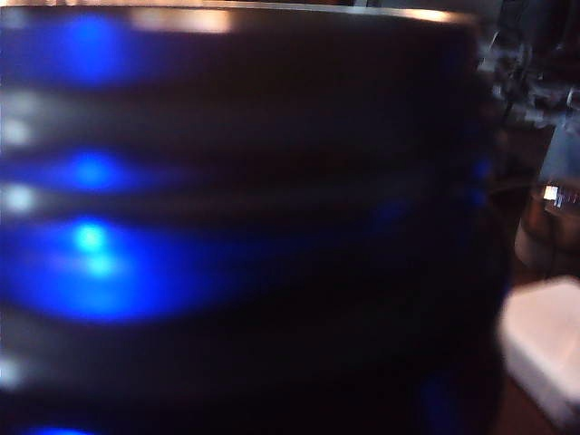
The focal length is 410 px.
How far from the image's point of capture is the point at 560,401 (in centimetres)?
21.2

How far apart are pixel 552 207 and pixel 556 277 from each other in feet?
0.178

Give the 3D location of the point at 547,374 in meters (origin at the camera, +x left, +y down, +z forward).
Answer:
(-0.134, 0.084, 0.219)

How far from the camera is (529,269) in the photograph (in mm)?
336

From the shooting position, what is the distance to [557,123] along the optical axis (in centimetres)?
38.5

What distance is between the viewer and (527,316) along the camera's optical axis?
252 mm

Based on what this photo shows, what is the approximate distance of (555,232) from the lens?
0.311m

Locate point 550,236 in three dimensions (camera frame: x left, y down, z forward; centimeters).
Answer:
(-19.4, 1.5, 31.5)

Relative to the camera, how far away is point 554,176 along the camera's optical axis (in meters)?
0.388

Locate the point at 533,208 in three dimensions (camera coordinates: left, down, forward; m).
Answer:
(-0.187, -0.006, 0.326)

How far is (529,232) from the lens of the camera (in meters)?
0.330

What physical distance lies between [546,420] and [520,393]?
0.018m

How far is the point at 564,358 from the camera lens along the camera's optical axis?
22.4 cm

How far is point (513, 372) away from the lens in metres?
0.243
